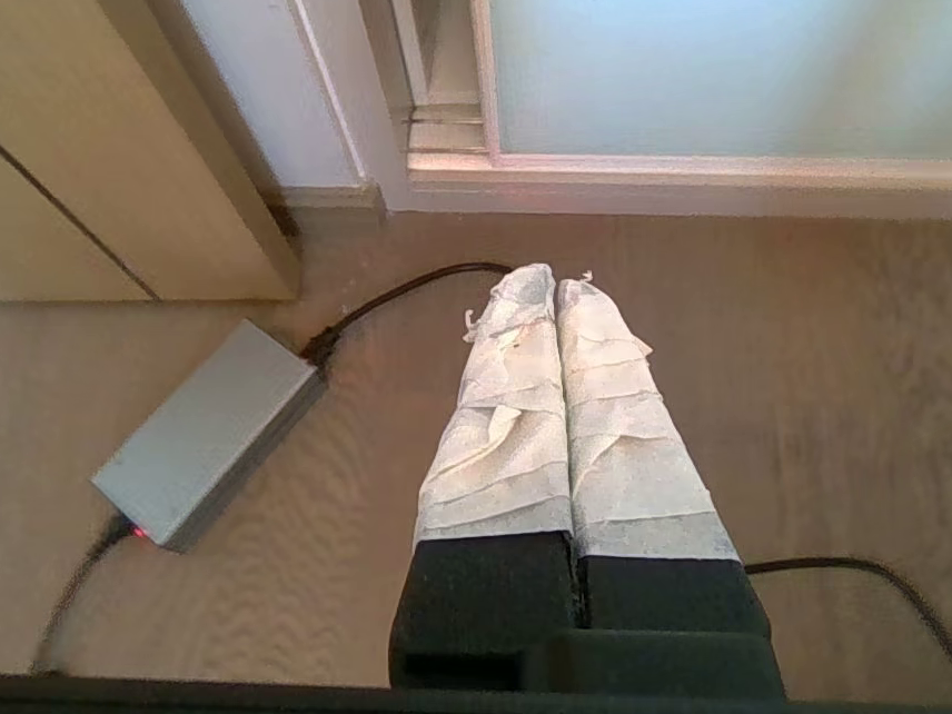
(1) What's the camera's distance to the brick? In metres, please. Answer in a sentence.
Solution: I'd estimate 0.689 m.
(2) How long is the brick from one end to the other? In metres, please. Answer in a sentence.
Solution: It comes to about 0.207 m.
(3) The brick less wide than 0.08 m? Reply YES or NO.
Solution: NO
